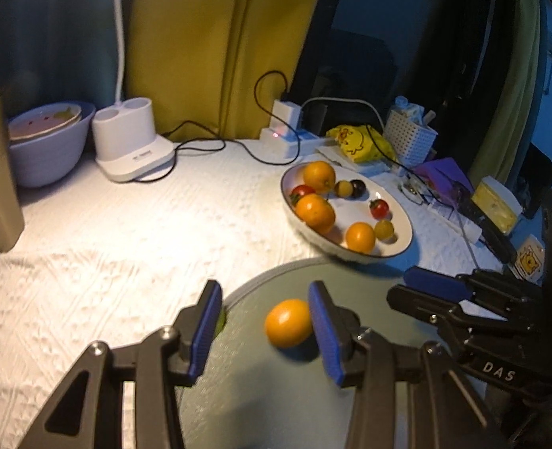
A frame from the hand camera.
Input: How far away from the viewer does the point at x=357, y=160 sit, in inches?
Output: 15.8 in
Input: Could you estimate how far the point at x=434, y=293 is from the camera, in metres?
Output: 0.156 m
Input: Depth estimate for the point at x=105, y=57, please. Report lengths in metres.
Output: 0.189 m
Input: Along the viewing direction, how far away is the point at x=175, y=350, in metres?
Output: 0.070 m
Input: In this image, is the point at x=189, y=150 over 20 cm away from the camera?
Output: Yes
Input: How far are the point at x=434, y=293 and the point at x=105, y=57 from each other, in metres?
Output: 0.424 m
